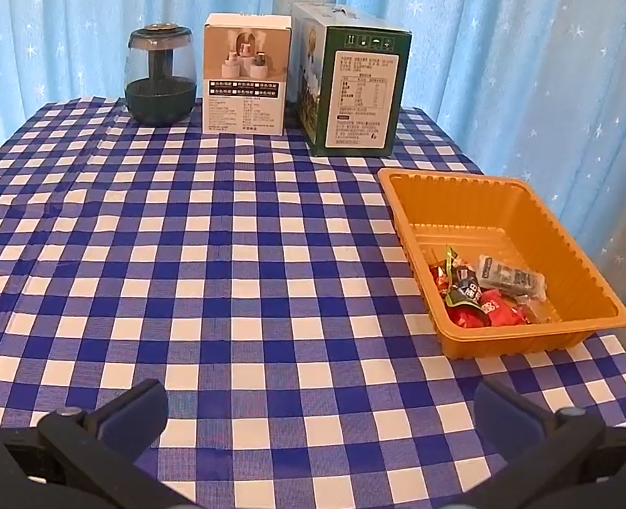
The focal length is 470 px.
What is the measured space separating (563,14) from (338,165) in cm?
62.5

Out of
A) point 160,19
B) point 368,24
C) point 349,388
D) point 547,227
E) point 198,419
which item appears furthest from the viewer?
point 160,19

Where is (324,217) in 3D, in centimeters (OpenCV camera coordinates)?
(1.4, -4.6, 57.7)

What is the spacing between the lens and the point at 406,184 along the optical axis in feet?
1.836

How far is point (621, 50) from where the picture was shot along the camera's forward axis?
0.805 m

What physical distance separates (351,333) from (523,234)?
0.287 meters

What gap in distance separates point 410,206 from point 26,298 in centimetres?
45.6

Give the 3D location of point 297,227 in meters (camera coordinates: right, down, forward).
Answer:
(-0.018, -0.032, 0.556)

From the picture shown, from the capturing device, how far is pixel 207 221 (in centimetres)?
54.5

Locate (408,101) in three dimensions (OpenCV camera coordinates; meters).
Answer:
(0.205, -0.331, 0.960)

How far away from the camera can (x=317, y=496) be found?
30.1 centimetres

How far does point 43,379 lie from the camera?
0.345 m

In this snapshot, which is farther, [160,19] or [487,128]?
[487,128]

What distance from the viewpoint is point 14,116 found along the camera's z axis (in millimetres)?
1111

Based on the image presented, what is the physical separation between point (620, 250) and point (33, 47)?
1.714 meters

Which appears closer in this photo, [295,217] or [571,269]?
[571,269]

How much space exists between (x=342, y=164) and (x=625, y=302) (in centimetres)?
107.3

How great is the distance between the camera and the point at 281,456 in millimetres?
324

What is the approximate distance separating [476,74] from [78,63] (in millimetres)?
961

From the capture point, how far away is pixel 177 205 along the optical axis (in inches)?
22.21

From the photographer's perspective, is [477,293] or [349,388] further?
[477,293]

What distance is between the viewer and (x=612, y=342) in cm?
44.4

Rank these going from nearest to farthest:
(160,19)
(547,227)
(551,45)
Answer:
(547,227), (551,45), (160,19)
